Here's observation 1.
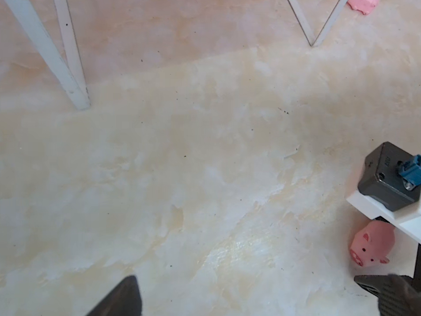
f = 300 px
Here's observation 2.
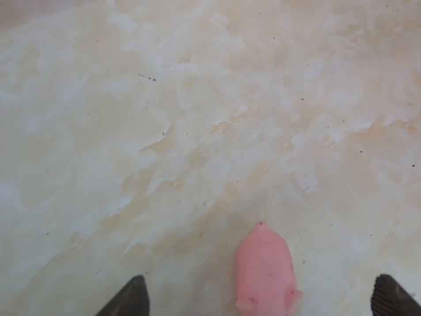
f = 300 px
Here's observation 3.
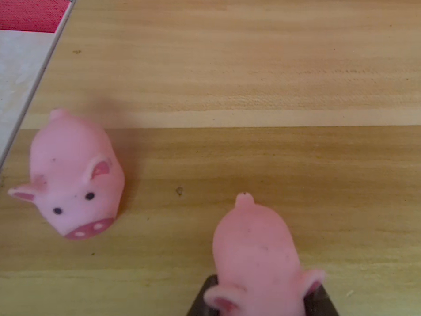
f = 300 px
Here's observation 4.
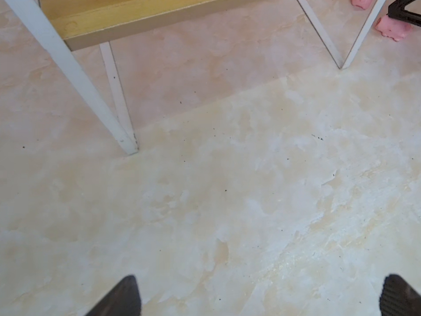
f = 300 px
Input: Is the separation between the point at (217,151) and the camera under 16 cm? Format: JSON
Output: {"answer": false}
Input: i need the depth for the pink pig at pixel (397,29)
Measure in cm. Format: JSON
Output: {"answer_cm": 37.1}
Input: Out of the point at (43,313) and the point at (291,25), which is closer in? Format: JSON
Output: {"answer": "point at (43,313)"}
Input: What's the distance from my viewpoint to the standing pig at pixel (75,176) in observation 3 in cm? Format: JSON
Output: {"answer_cm": 12.2}
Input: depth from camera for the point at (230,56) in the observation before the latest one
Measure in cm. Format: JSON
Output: {"answer_cm": 17.0}
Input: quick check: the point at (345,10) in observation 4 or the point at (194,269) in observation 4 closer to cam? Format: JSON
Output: {"answer": "point at (194,269) in observation 4"}
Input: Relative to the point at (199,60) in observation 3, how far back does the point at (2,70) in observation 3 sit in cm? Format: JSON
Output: {"answer_cm": 24.3}
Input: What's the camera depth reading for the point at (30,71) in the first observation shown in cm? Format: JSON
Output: {"answer_cm": 32.7}
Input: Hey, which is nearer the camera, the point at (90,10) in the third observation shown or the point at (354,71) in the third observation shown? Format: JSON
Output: {"answer": "point at (354,71) in the third observation shown"}
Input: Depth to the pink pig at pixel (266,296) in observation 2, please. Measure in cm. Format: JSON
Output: {"answer_cm": 14.9}
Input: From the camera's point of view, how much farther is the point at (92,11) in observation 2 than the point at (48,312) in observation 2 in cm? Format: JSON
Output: {"answer_cm": 6.8}
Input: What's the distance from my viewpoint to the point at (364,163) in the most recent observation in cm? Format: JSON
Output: {"answer_cm": 32.3}
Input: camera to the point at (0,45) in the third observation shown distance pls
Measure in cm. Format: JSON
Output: {"answer_cm": 43.4}
